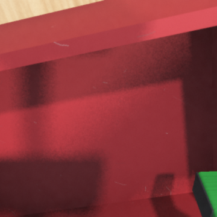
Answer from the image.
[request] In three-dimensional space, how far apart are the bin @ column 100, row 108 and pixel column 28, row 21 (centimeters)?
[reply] 5.8 cm
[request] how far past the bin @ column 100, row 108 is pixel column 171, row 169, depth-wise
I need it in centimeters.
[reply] 2.4 cm
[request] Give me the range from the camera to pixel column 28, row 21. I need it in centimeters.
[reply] 11.5 cm
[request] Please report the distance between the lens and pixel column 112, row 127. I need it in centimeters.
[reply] 15.4 cm
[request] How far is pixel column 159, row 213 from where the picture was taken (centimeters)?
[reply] 17.4 cm
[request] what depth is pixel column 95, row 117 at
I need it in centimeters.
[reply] 15.0 cm
